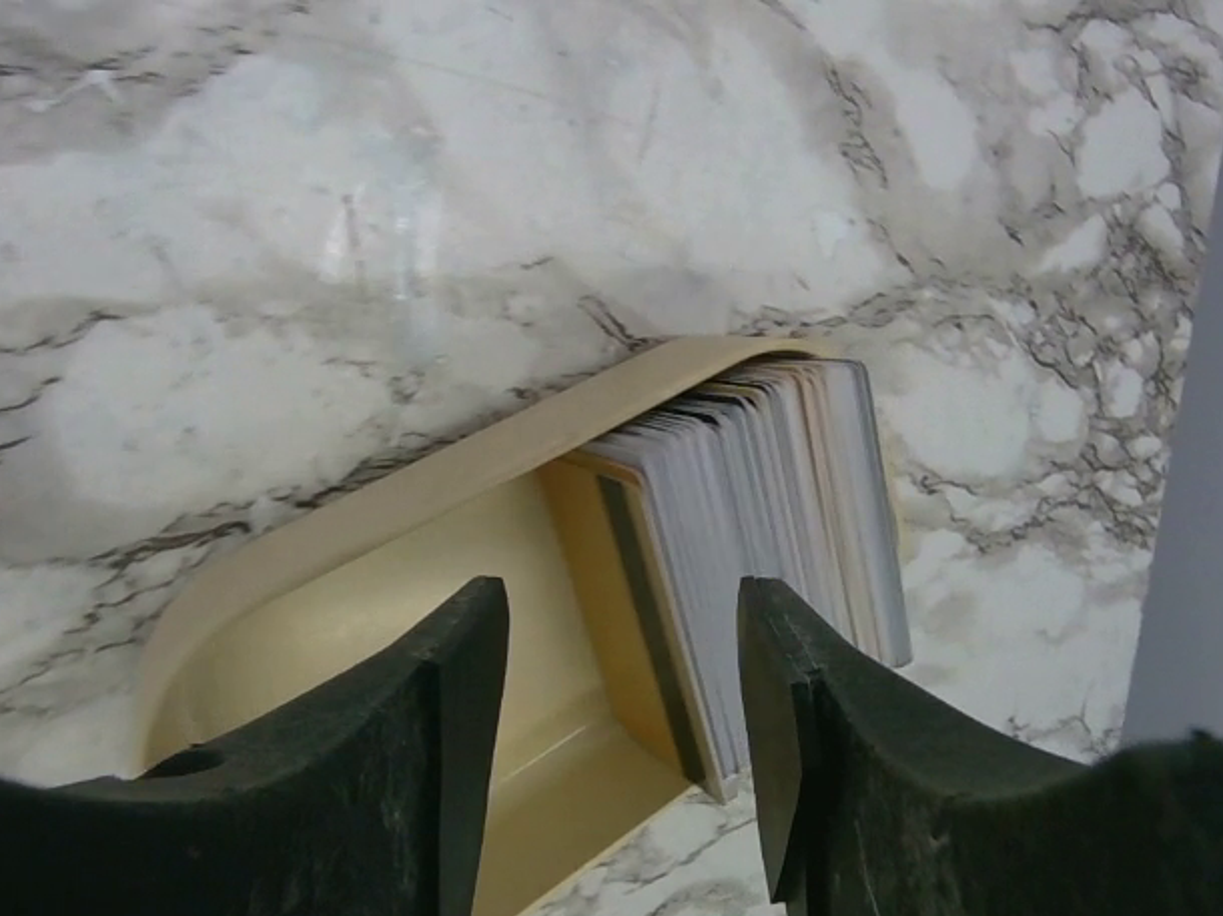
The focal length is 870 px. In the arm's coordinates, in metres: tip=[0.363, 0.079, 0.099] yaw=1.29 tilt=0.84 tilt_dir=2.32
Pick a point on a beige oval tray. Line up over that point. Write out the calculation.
Beige oval tray: pixel (484, 536)
Spot straight below the gripper: (471, 509)
Gap right in the picture ~ 0.003 m
Gap up in the picture ~ -0.007 m
Picture right, in the arm's axes = (cos(yaw), sin(yaw)) = (cos(1.29), sin(1.29)) = (0.277, 0.961)
Picture up, in the arm's axes = (-sin(yaw), cos(yaw)) = (-0.961, 0.277)
Move = gap right * picture right + gap up * picture up = 0.003 * (0.277, 0.961) + (-0.007) * (-0.961, 0.277) = (0.008, 0.001) m
New position = tip + move = (0.363, 0.079) + (0.008, 0.001) = (0.371, 0.080) m
Length of the move = sqrt(0.008**2 + 0.001**2) = 0.008 m
Lined up before moving (within 0.02 m)? 0.008 < 0.02, so yes
